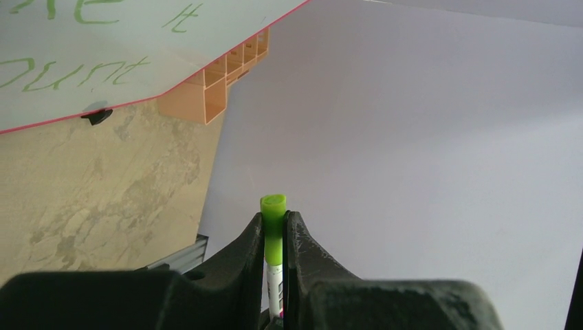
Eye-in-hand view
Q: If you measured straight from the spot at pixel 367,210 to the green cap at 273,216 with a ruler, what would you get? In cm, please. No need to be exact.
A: 67
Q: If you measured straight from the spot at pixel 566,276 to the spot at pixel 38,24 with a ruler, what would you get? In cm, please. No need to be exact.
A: 101
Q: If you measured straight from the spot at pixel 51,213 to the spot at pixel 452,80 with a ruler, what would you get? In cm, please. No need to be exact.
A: 86
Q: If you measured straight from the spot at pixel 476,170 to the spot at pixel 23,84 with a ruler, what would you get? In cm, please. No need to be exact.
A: 84
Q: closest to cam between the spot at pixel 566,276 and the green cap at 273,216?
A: green cap at 273,216
